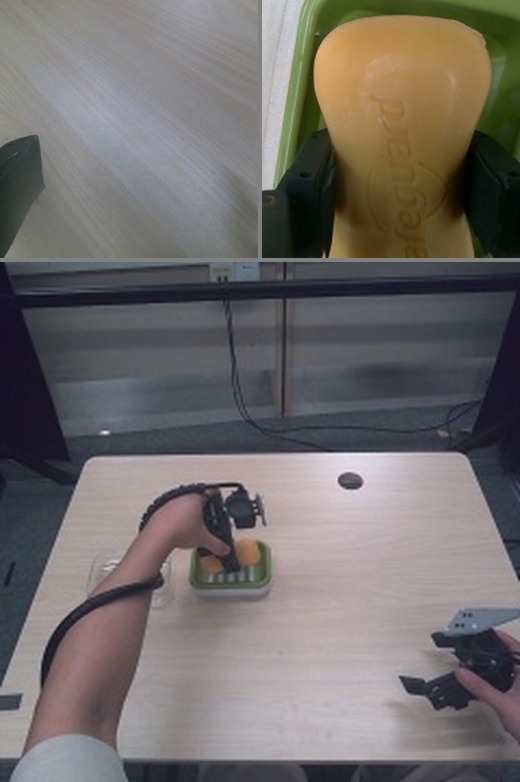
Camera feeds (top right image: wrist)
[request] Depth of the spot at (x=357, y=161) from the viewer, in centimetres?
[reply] roughly 8.0 centimetres
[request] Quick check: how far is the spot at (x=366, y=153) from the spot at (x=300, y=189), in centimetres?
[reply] roughly 2.0 centimetres
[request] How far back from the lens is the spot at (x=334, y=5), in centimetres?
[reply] roughly 10.9 centimetres
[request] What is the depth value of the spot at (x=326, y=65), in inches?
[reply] roughly 3.1 inches
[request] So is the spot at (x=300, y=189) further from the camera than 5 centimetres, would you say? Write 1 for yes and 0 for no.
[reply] 1
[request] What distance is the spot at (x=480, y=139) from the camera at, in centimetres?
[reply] roughly 9.8 centimetres
